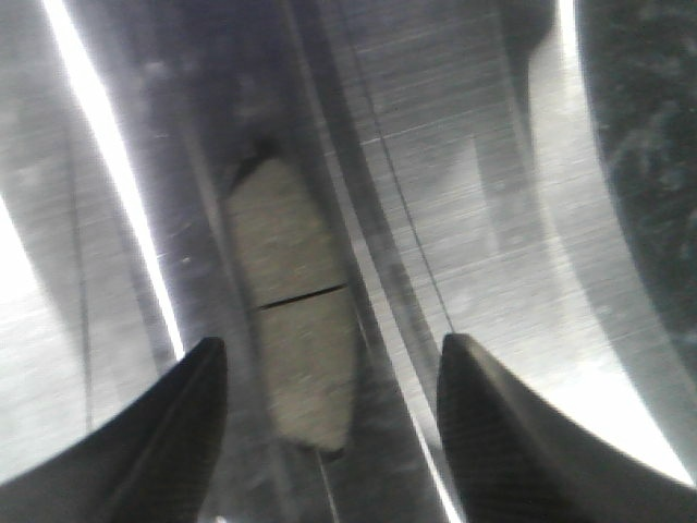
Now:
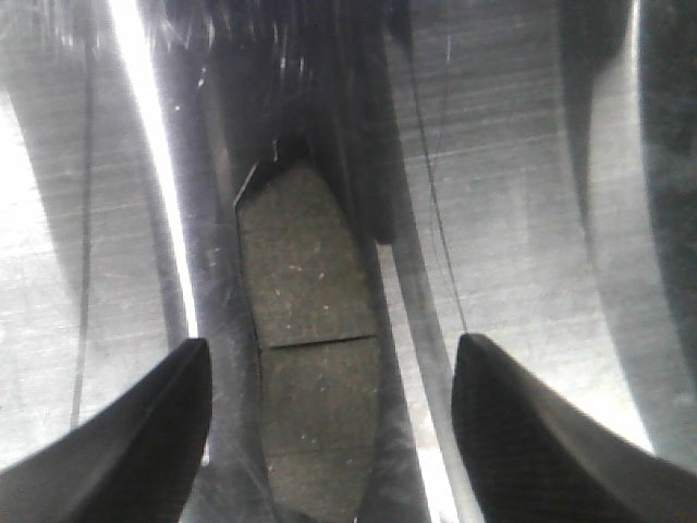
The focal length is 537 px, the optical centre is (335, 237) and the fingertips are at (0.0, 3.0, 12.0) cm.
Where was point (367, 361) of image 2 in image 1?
[342, 308]
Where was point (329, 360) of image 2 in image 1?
[310, 311]
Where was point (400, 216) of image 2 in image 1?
[360, 187]
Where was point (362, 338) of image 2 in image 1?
[335, 288]
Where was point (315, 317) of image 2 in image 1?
[294, 276]
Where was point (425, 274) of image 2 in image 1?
[387, 232]
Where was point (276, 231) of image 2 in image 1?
[255, 211]
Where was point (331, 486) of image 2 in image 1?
[322, 417]
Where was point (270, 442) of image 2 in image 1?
[267, 386]
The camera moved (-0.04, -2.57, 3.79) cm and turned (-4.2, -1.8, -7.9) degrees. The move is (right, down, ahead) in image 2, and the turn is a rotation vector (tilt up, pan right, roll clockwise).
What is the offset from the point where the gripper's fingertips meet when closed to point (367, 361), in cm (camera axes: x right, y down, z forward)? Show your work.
Same point in image 1: (342, 308)
Lens distortion: small
Corrected for the turn = (342, 308) rotated by (4.2, 1.8, 7.9) degrees = (352, 270)
Shift in y = 270 - 361 = -91 px
Pixels from centre = 270 - 237 = 33 px
Depth = (focal length × move down - pixels from centre × move ahead) / shift = (537 × (-2.57) - 33 × 3.79) / (-91) = (-1380.09 - 125.07) / (-91) = -1505.16 / (-91) = 16.5 cm
Right of the camera = (x - centre x) × depth / focal length = (367 - 335) × 16.5 / 537 = 1.0 cm
Down from the camera = (y - centre y) × depth / focal length = (361 - 237) × 16.5 / 537 = 3.8 cm
Offset = (right, down, depth) - fingertips = (1.0, 3.8, 16.5) - (0.0, 3.0, 12.0) = (1.0, 0.8, 4.5) cm
Between the fingers? no
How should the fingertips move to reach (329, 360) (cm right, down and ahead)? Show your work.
Same point in image 1: (310, 311)
Lens distortion: small
Corrected for the turn = (310, 311) rotated by (4.2, 1.8, 7.9) degrees = (320, 268)
Shift in y = 268 - 360 = -92 px
Pixels from centre = 268 - 237 = 31 px
Depth = (focal length × move down - pixels from centre × move ahead) / shift = (537 × (-2.57) - 31 × 3.79) / (-92) = (-1380.09 - 117.49) / (-92) = -1497.58 / (-92) = 16.3 cm
Right of the camera = (x - centre x) × depth / focal length = (329 - 335) × 16.3 / 537 = -0.2 cm
Down from the camera = (y - centre y) × depth / focal length = (360 - 237) × 16.3 / 537 = 3.7 cm
Offset = (right, down, depth) - fingertips = (-0.2, 3.7, 16.3) - (0.0, 3.0, 12.0) = (-0.2, 0.7, 4.3) cm
Between the fingers? no
